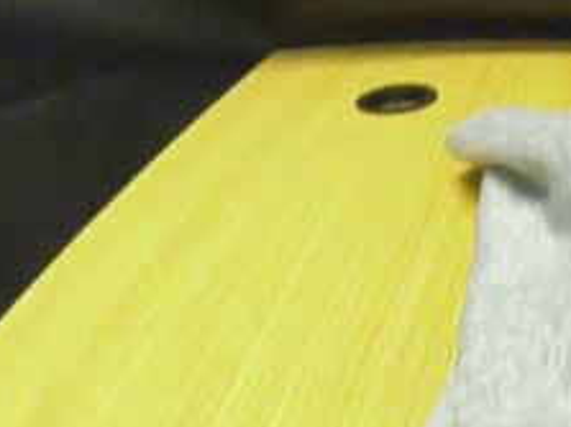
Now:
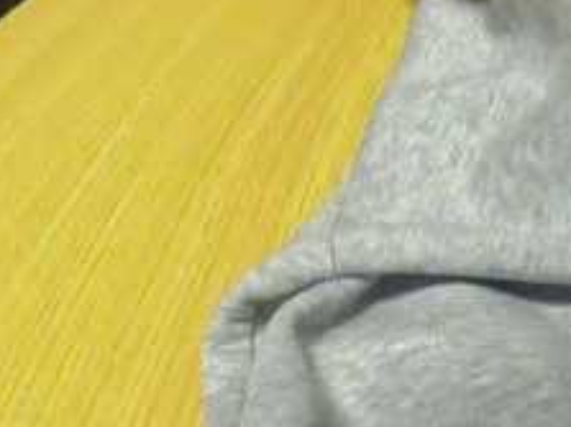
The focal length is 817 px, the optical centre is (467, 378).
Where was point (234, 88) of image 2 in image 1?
[355, 282]
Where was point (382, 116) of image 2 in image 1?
[493, 313]
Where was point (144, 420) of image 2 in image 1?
out of view
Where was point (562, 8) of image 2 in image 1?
out of view
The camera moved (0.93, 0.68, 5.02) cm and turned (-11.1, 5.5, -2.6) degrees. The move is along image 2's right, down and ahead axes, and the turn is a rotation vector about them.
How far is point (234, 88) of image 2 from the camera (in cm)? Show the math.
Same point in image 1: (355, 282)
Lens distortion: too large to triangulate
Depth: about 28.4 cm
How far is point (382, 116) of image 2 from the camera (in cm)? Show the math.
Same point in image 1: (493, 313)
Lens distortion: too large to triangulate
Depth: about 23.7 cm
